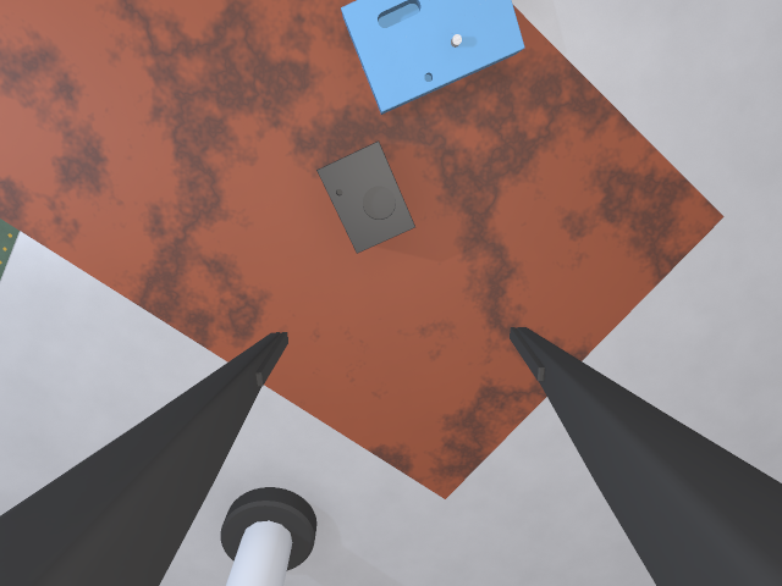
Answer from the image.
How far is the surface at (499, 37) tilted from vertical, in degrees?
about 90 degrees
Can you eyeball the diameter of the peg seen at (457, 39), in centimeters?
about 0.6 cm
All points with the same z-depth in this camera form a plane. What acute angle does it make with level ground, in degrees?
about 18 degrees
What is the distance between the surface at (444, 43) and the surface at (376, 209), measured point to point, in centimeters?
about 12.0 cm
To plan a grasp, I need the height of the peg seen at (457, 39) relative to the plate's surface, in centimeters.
about 0.7 cm
